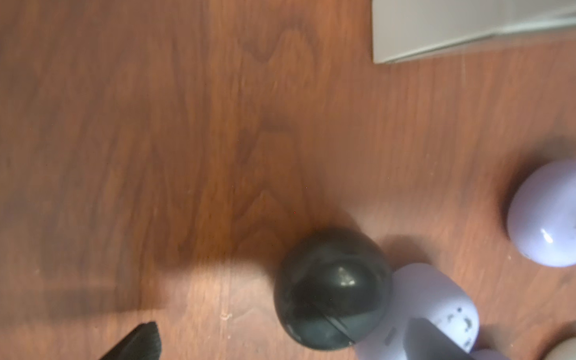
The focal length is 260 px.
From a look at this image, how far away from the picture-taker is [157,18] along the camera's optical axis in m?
0.082

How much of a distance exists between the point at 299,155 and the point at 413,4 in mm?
57

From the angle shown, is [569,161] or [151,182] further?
[569,161]

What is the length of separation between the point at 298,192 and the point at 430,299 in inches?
2.64

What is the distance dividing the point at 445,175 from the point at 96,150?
0.141m

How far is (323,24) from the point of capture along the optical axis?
9.3cm

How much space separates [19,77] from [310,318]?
120mm

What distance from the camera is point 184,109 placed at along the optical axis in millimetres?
90

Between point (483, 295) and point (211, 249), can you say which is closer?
point (211, 249)

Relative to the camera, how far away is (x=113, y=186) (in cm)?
9.2

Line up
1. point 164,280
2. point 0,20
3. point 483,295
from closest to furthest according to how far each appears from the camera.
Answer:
point 0,20
point 164,280
point 483,295

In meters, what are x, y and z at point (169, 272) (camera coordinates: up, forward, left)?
(-0.034, 0.105, 0.047)

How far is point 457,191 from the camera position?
0.125 metres

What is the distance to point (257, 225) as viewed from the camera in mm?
107

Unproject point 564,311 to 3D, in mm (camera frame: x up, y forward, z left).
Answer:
(-77, 167, -173)

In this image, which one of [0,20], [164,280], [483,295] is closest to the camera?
[0,20]

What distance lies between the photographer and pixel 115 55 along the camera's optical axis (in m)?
0.082

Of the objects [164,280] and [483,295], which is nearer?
[164,280]

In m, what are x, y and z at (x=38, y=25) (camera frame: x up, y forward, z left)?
(0.043, 0.076, 0.073)

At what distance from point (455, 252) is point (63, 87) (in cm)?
17.5

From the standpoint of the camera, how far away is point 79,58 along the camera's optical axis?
80 mm

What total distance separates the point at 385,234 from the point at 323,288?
4.2cm

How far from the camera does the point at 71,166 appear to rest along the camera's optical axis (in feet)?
0.287
